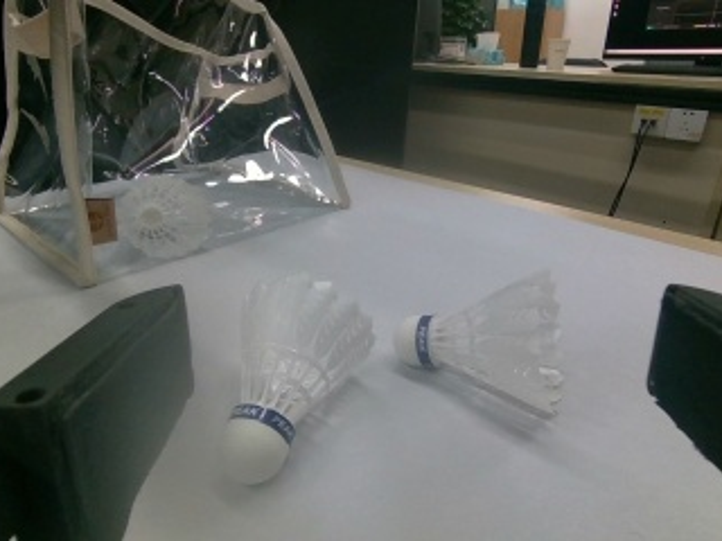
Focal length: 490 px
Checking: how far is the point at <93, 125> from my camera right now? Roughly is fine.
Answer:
13 inches
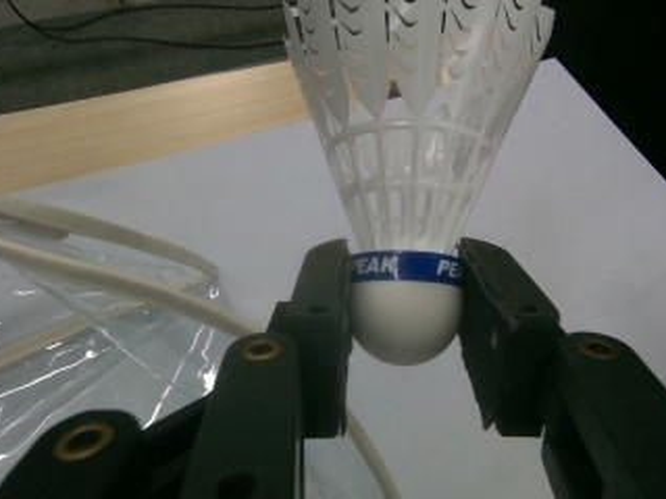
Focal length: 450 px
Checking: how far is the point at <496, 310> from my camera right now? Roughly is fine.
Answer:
3 inches
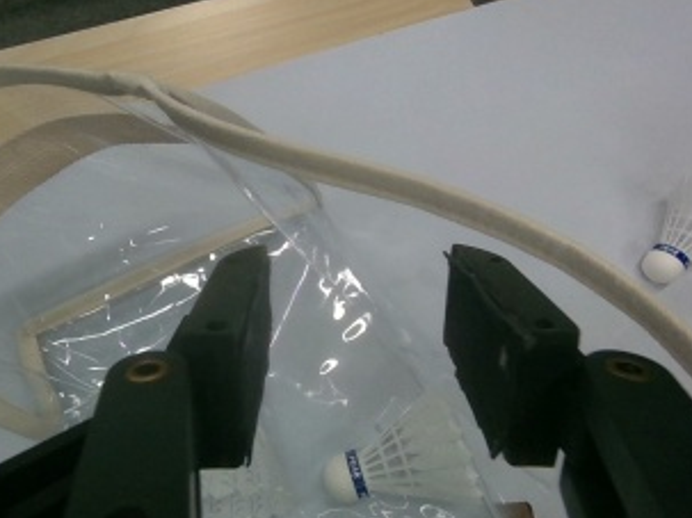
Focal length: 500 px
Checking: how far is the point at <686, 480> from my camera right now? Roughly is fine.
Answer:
2 inches
